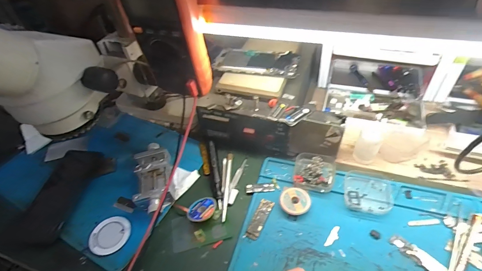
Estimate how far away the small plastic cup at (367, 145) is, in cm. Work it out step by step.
Endpoints: (376, 128), (360, 163)
Physical span ~ 6.2 cm
Apparent span = sqrt((376 - 360)**2 + (163 - 128)**2) = 38 px
Focal length ~ 270 px
Depth = focal length * physical span / apparent span = 270 * 6.2 / 38 = 44.1 cm
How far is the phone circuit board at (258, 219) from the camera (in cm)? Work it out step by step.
Endpoints: (268, 200), (249, 238)
Physical span ~ 6.3 cm
Apparent span = sqrt((268 - 249)**2 + (238 - 200)**2) = 42 px
Depth = focal length * physical span / apparent span = 270 * 6.3 / 42 = 40.5 cm
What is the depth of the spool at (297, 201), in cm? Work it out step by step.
Endpoints: (279, 201), (311, 201)
Physical span ~ 4.8 cm
Apparent span = 311 - 279 = 32 px
Depth = focal length * physical span / apparent span = 270 * 4.8 / 32 = 40.5 cm
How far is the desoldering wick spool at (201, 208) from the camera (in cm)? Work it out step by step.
Endpoints: (188, 209), (215, 209)
Physical span ~ 4.2 cm
Apparent span = 215 - 188 = 27 px
Depth = focal length * physical span / apparent span = 270 * 4.2 / 27 = 42.0 cm
